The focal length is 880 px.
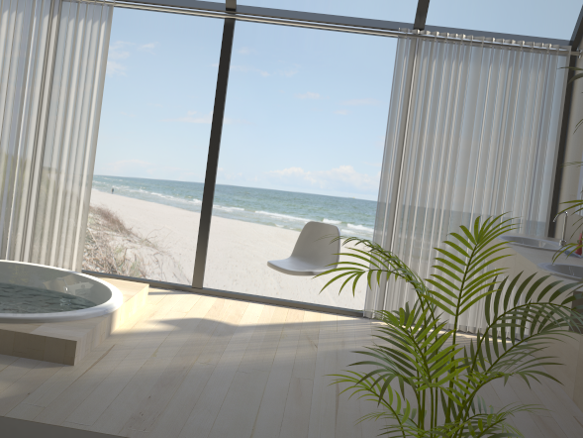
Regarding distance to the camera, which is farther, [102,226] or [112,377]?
[102,226]

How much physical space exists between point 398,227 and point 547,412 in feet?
6.23

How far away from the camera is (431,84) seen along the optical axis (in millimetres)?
6191

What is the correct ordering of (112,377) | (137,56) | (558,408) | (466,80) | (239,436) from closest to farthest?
(239,436)
(112,377)
(558,408)
(466,80)
(137,56)

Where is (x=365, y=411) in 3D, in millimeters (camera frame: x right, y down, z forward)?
(351, 915, 4352)

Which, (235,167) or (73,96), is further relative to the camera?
(235,167)

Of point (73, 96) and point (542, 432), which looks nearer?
point (542, 432)

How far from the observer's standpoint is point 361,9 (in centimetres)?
1634

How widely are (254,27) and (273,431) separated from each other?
525 inches

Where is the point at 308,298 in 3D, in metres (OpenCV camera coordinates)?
(0.31, 1.50, 16.95)

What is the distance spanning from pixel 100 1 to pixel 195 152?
1033cm

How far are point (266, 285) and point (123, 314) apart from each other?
11.6 meters

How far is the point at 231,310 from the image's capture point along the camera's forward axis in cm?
614

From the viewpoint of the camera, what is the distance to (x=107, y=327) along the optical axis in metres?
4.99

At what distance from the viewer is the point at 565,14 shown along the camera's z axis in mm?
15580

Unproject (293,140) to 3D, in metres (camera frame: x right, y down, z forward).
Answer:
(0.04, -1.50, 16.67)

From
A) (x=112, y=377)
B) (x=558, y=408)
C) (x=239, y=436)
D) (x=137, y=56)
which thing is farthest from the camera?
(x=137, y=56)

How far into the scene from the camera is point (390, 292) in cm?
637

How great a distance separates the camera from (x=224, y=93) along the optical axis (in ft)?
21.0

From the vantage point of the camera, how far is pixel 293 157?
16.7 m

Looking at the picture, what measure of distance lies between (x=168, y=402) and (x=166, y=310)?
6.05 ft

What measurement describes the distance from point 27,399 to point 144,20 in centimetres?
1309

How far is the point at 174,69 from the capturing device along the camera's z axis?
1630 cm
